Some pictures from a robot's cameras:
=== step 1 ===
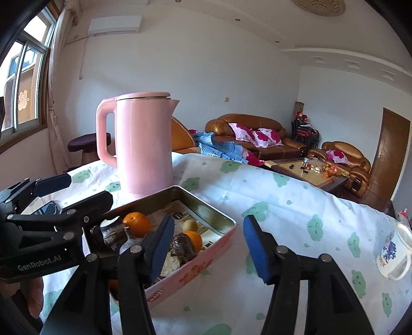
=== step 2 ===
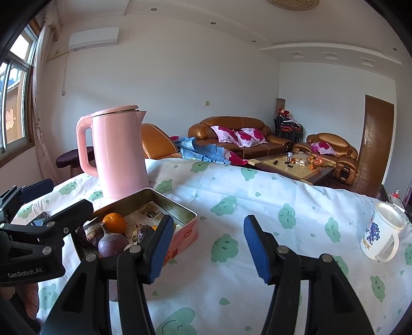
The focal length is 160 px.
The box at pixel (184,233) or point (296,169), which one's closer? the box at pixel (184,233)
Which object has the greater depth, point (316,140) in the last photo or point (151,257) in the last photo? point (316,140) in the last photo
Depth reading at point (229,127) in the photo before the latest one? 248.6 centimeters
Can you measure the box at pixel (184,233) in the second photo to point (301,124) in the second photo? 440.9 centimeters
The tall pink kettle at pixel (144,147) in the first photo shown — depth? 29.7 centimeters
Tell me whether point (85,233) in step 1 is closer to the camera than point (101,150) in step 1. yes
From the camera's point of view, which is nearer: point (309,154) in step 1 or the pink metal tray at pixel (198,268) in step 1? the pink metal tray at pixel (198,268) in step 1
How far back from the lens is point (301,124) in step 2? 350.6 centimeters
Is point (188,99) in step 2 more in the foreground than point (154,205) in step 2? no
